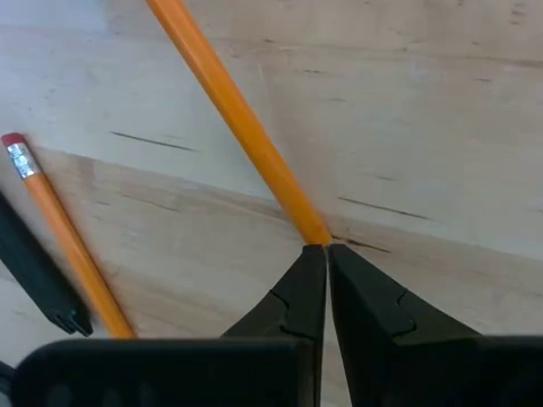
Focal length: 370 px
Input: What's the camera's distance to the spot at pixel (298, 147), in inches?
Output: Approximately 4 in.
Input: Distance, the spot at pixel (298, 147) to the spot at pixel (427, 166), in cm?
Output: The distance is about 4 cm.
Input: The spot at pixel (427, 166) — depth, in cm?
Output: It's 9 cm away.
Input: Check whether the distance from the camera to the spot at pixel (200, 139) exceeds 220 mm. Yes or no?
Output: No.
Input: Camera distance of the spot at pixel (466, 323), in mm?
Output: Somewhere near 101 mm.
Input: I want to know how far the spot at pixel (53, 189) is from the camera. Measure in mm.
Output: About 160 mm from the camera.
